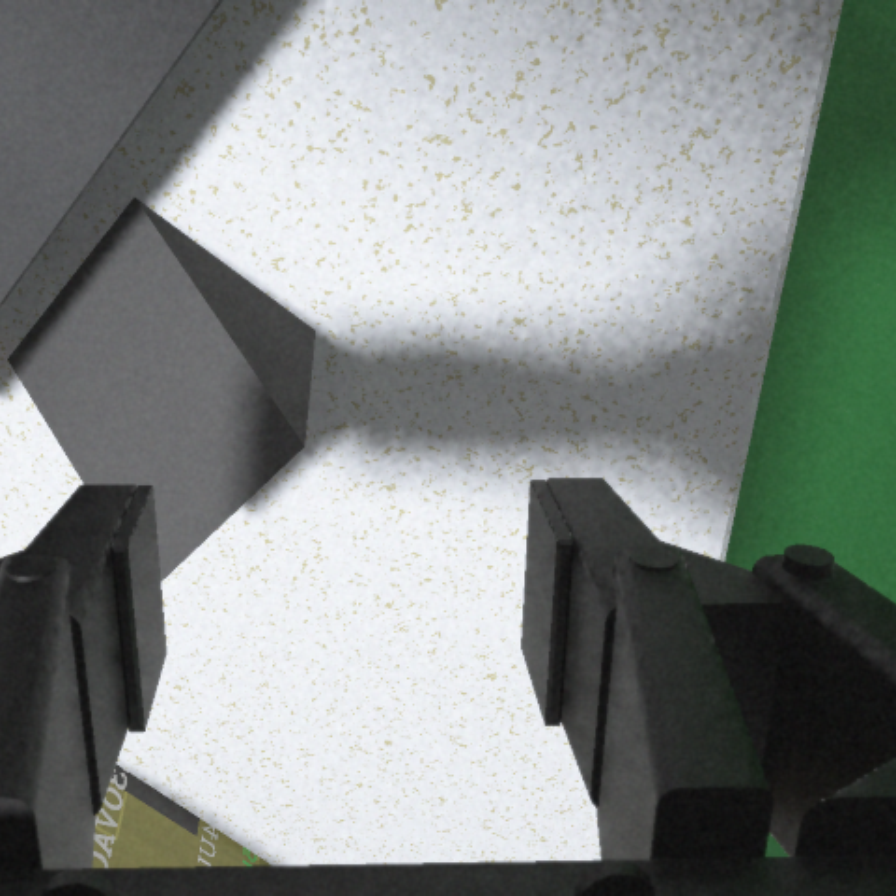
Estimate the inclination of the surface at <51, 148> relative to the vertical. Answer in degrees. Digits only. 90
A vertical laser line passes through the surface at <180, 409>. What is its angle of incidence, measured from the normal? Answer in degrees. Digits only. 41
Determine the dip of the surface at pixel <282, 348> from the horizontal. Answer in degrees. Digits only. 90
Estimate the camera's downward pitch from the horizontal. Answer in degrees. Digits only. 52
